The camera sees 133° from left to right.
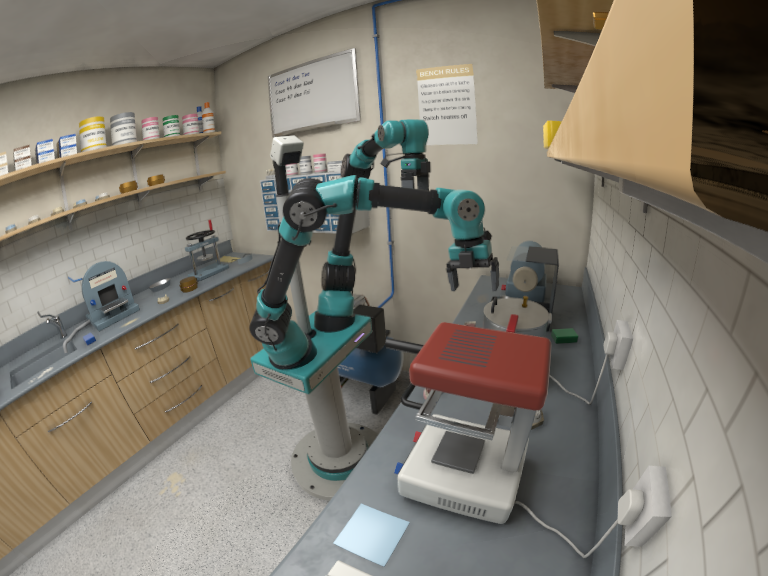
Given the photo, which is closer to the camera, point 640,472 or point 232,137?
point 640,472

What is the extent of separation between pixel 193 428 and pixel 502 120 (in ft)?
8.52

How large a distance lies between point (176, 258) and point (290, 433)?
1496 millimetres

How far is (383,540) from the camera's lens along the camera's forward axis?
1.634 ft

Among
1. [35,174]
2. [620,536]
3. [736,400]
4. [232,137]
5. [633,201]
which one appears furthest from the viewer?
[232,137]

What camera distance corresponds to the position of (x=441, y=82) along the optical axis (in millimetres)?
1427

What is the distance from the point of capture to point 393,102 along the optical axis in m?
1.58

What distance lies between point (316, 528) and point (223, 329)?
69.84 inches

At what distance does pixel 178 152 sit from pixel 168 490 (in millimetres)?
2250

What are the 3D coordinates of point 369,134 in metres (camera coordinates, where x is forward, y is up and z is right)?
(1.715, 0.857, -0.081)

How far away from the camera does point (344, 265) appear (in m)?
1.39

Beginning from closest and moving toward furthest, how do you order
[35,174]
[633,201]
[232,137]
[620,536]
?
[620,536], [633,201], [35,174], [232,137]

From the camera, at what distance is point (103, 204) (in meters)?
1.53

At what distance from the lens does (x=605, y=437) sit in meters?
0.59

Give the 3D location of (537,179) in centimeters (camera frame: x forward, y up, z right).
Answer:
(141.3, 51.9, 73.5)

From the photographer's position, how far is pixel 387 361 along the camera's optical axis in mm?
1843

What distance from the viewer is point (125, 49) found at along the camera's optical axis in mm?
1157

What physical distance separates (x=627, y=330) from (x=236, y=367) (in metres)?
2.27

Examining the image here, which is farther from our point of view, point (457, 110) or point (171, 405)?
point (171, 405)

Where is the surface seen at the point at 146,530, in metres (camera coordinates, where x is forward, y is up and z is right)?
(1.082, -1.270, -1.243)

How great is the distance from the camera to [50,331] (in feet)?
4.14

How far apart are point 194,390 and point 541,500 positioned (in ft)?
6.64

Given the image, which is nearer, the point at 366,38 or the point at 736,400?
the point at 736,400
